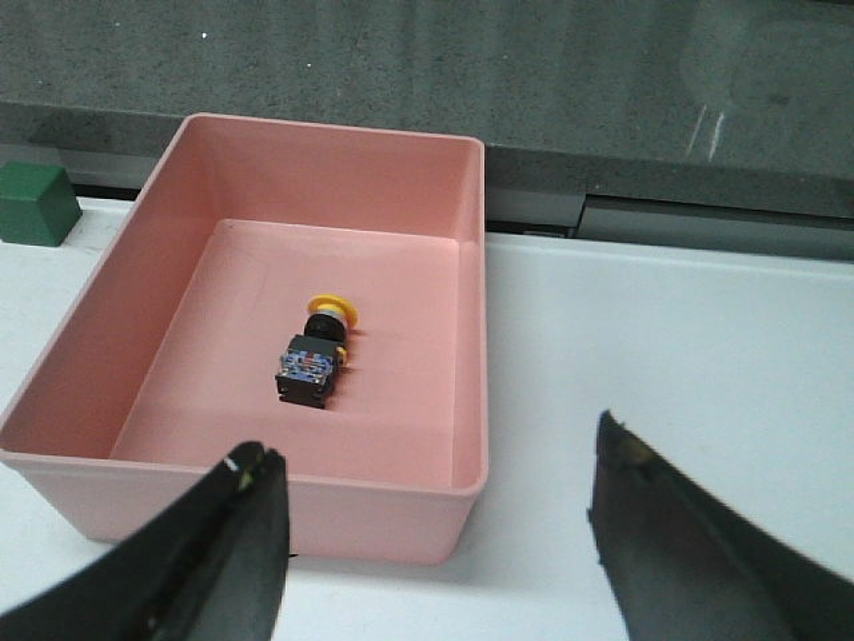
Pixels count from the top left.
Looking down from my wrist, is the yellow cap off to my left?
yep
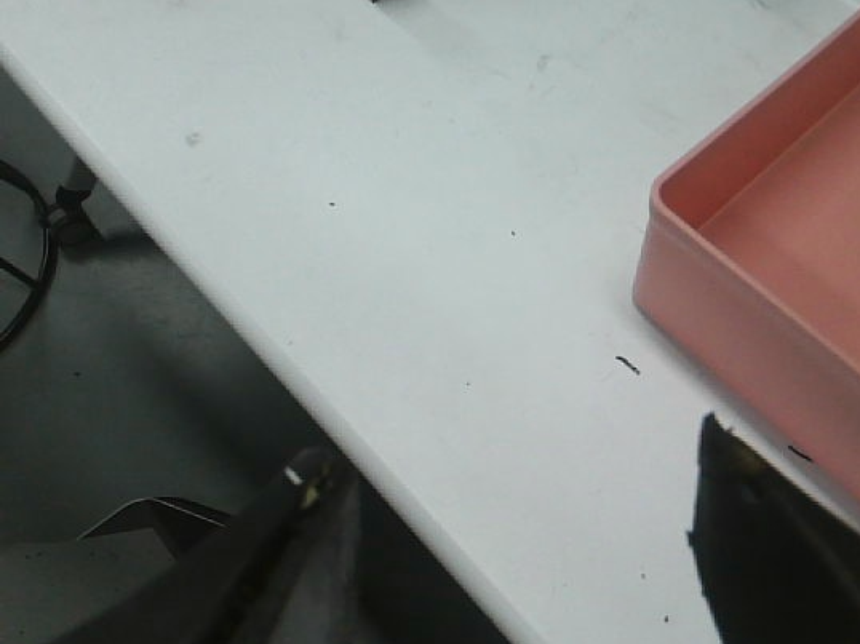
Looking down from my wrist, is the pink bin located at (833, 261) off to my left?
nope
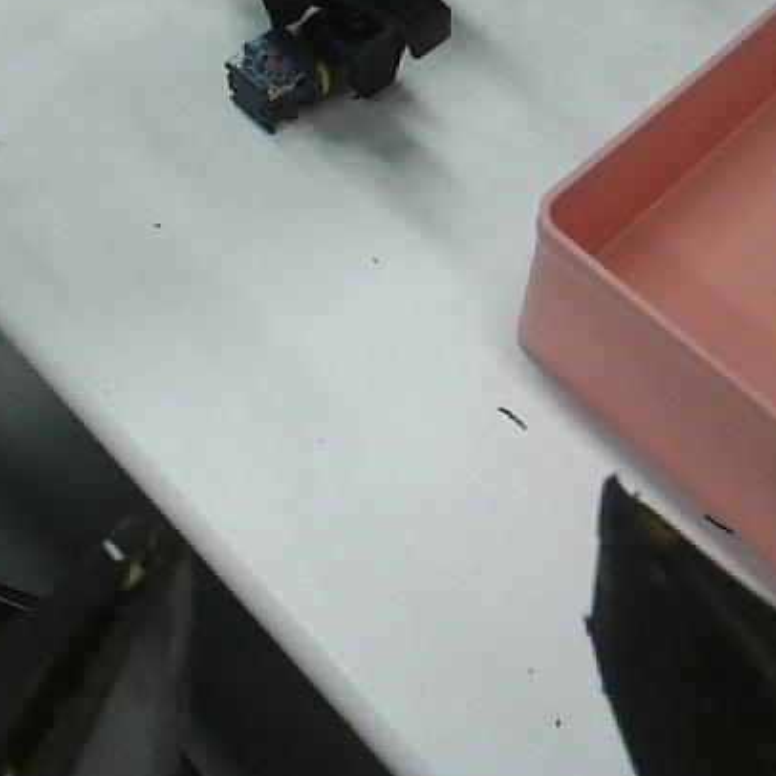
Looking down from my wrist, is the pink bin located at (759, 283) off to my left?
nope
